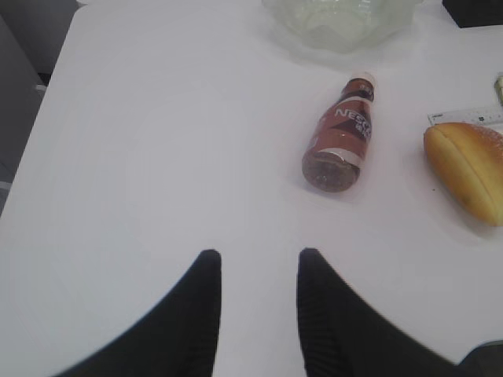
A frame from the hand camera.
Give me the side offset to the bread, measured from the fingertips. Tell me briefly.
Answer: Estimate: 19.7 centimeters right.
Is the bread still farther away than 40 centimeters along the line the tool tip is pointing?
Answer: No.
